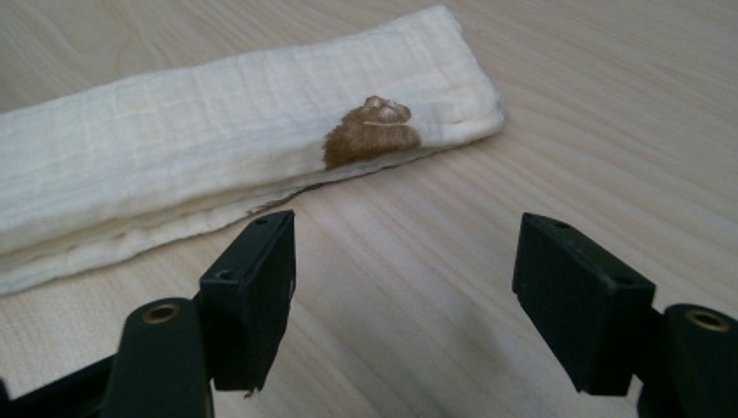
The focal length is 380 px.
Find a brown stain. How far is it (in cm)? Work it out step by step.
Position in the image: (373, 134)
Opposite edges: (326, 139), (410, 118)
Size in pixels = √((410 − 326)² + (139 − 118)²) = 87 px
Actual size ≈ 3.7 cm
Distance = focal length × actual size ÷ size in pixels = 380 × 3.7 ÷ 87 = 16.2 cm
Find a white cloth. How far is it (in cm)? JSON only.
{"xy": [152, 157], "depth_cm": 15.4}
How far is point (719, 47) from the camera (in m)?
0.193
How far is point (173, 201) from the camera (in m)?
0.143
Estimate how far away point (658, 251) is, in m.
0.134
